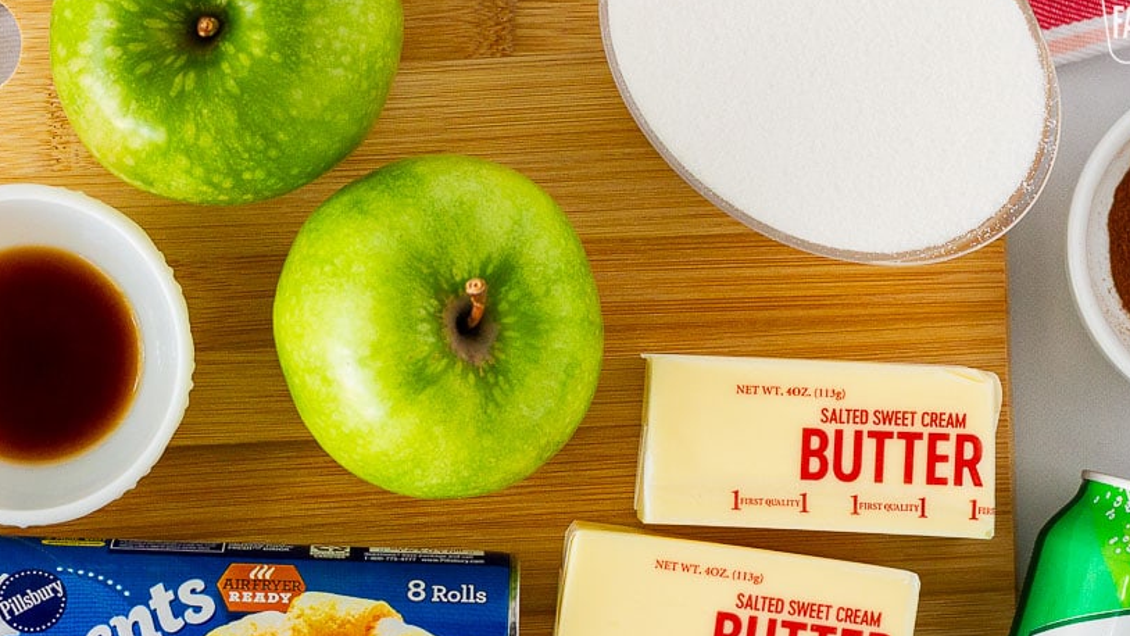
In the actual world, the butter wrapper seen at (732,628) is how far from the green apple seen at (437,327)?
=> Taking depth into account, the butter wrapper seen at (732,628) and the green apple seen at (437,327) are 10.2 centimeters apart.
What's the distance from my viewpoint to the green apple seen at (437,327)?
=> In this image, the depth of the green apple seen at (437,327) is roughly 37.2 centimeters.
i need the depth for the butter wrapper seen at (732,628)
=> The camera depth at the butter wrapper seen at (732,628) is 41.3 centimeters.
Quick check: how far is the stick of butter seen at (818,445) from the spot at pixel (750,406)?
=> Taking depth into account, the stick of butter seen at (818,445) and the spot at pixel (750,406) are 1.8 centimeters apart.
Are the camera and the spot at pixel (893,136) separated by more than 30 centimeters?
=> yes
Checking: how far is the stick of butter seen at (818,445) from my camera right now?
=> The distance between the lens and the stick of butter seen at (818,445) is 41.4 centimeters.
